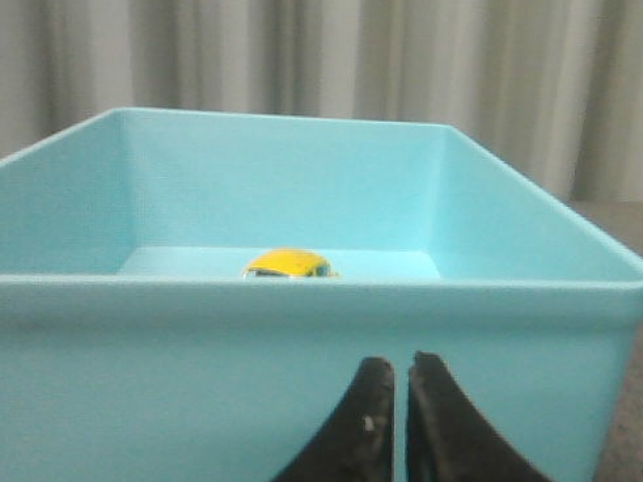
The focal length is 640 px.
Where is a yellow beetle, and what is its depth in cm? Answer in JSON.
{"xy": [290, 267], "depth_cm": 34.9}
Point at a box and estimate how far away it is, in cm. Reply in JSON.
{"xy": [308, 409], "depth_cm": 19.3}
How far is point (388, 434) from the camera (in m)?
0.085
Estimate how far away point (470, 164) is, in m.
0.402
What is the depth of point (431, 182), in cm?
48.2
